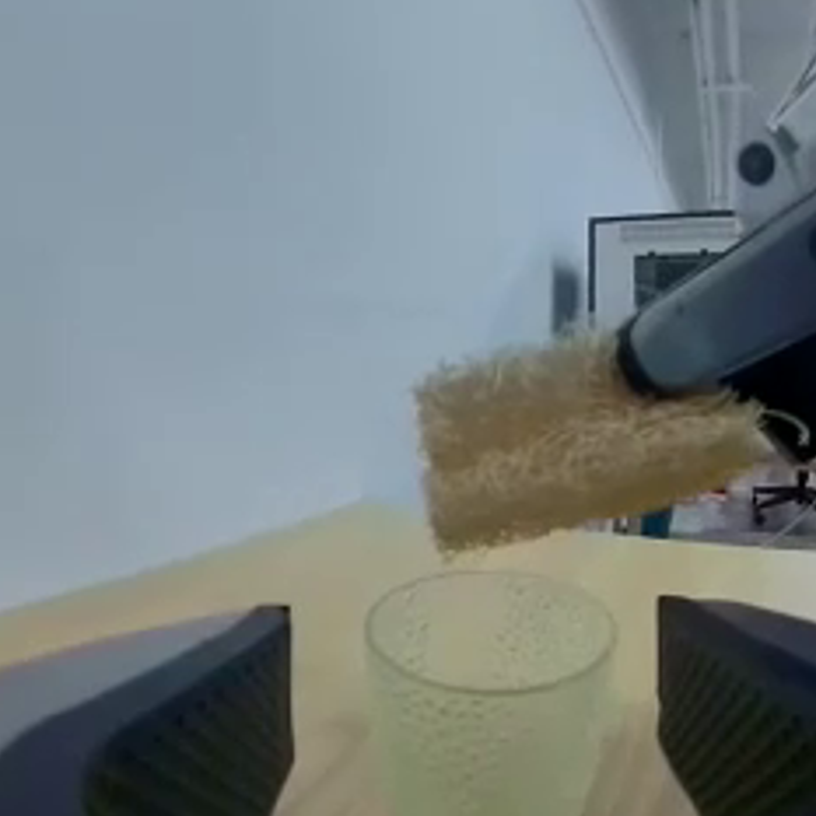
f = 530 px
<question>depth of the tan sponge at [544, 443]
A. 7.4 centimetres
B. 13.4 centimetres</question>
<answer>B</answer>
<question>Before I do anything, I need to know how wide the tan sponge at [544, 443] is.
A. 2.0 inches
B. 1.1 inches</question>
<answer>A</answer>
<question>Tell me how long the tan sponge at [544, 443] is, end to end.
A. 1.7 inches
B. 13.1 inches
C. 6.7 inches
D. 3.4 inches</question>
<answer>D</answer>
